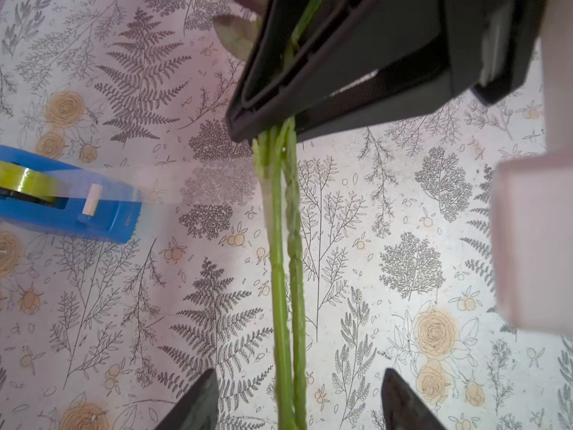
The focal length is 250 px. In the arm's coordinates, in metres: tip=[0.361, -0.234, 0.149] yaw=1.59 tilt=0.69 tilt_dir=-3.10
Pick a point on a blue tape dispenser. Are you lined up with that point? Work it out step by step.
Blue tape dispenser: at (9, 187)
Going straight down, the gripper lands at: (305, 330)
Gap right in the image ≈ -0.216 m
Gap up in the image ≈ 0.101 m
Image right, in the arm's axes = (cos(yaw), sin(yaw)) = (cos(1.59), sin(1.59)) = (-0.019, 1.000)
Image up, in the arm's axes = (-sin(yaw), cos(yaw)) = (-1.000, -0.019)
Move = gap right × image right + gap up × image up = -0.216 × (-0.019, 1.000) + 0.101 × (-1.000, -0.019) = (-0.097, -0.218) m
Target = tip + move = (0.361, -0.234) + (-0.097, -0.218) = (0.264, -0.452) m
Distance to move = √((-0.097)² + (-0.218)²) = 0.239 m
Lined up (within 0.02 m)? 0.239 ≥ 0.02, so no
